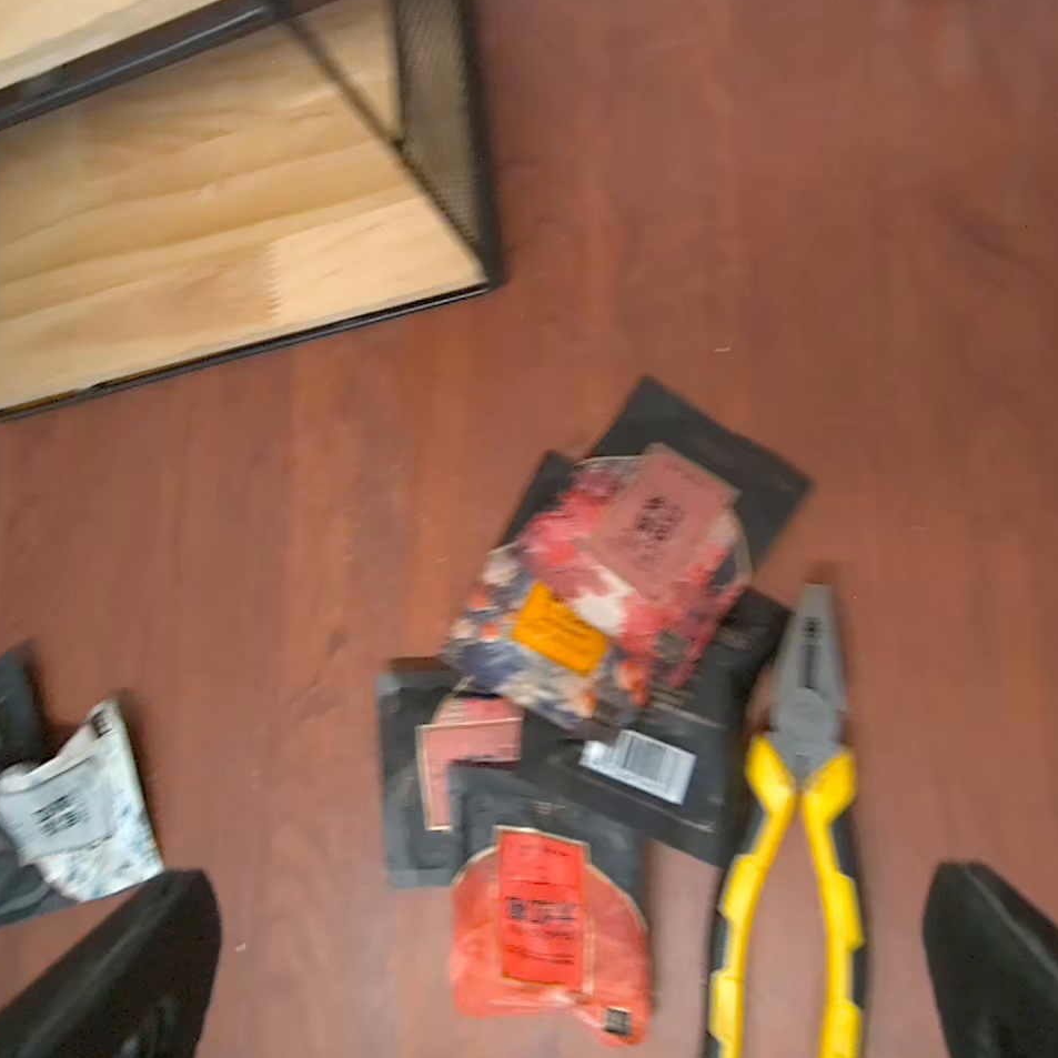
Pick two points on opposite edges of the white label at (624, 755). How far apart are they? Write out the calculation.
Real size ≈ 3.7 cm
Edge pixels: (589, 741), (689, 781)
Apparent size = √((689 - 589)² + (781 - 741)²) = 108 px
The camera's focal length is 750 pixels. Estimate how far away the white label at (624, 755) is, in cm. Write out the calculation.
Distance from the camera = focal length · real size / apparent size = 750 · 3.7 / 108 = 25.7 cm
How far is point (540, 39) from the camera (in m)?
0.35
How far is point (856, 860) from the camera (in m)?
0.25
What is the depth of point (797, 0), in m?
0.32
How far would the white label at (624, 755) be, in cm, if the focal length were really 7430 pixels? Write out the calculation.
Distance from the camera = focal length · real size / apparent size = 7430 · 3.7 / 108 = 254.5 cm
